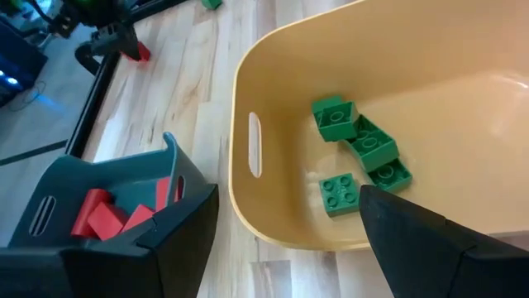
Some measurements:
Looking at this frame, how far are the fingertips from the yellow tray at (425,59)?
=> Roughly 23.6 centimeters.
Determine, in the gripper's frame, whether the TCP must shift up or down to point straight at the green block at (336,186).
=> Down.
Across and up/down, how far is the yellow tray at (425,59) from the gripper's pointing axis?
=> Right 14.4 centimeters; up 5.1 centimeters.
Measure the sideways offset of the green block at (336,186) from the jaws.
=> Right 5.6 centimeters.
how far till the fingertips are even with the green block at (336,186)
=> Roughly 13.2 centimeters.
